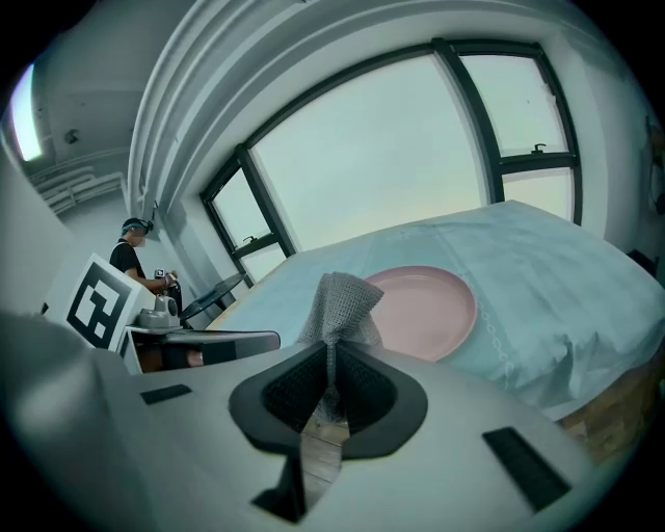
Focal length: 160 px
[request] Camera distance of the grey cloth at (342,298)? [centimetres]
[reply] 10.5
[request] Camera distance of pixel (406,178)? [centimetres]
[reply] 87.8
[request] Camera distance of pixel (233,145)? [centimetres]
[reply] 104.2
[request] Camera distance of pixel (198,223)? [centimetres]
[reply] 154.5
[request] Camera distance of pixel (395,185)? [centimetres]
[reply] 93.0
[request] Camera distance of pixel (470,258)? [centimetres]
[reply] 30.9
